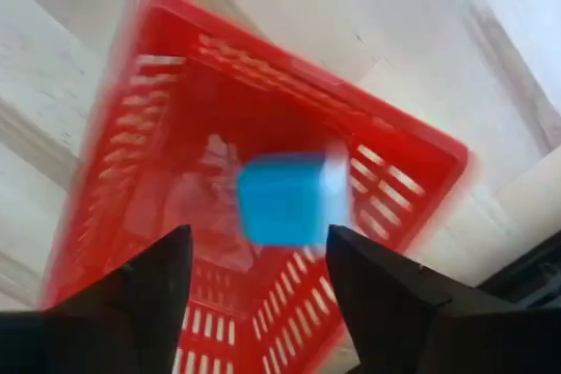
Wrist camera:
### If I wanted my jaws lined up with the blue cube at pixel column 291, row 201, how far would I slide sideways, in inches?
right: 0.5 inches

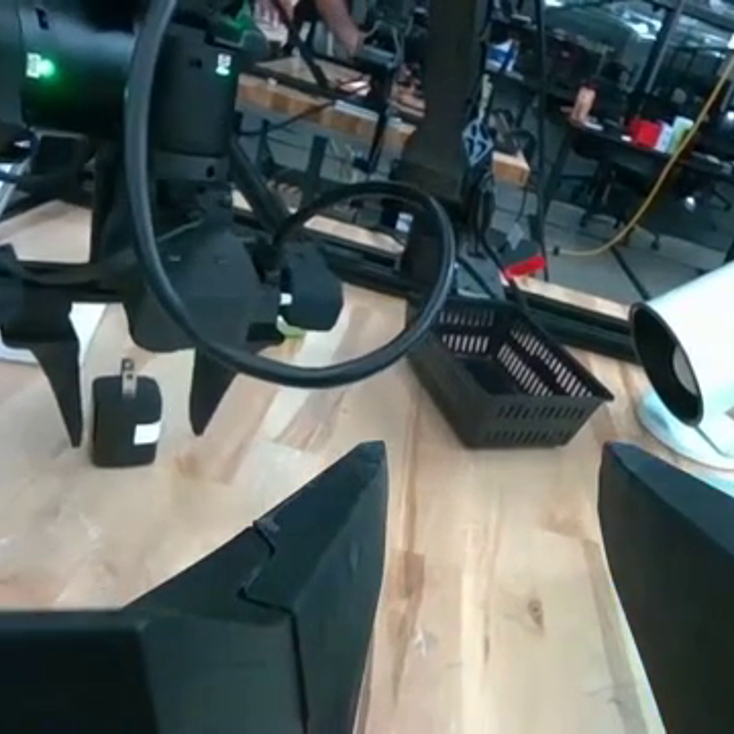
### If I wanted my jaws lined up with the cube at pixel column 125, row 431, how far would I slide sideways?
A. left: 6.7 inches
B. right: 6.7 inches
A

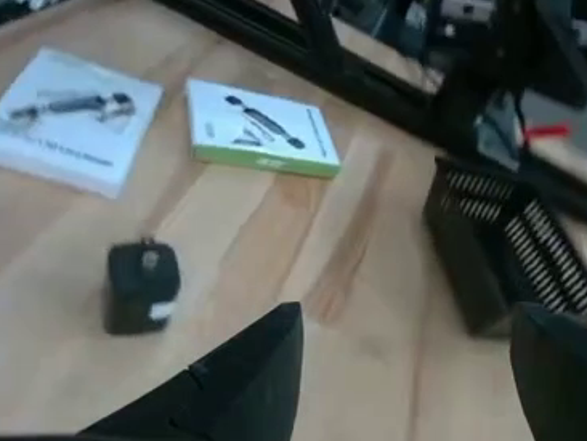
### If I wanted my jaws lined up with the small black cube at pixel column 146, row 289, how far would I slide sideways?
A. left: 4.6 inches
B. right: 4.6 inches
A

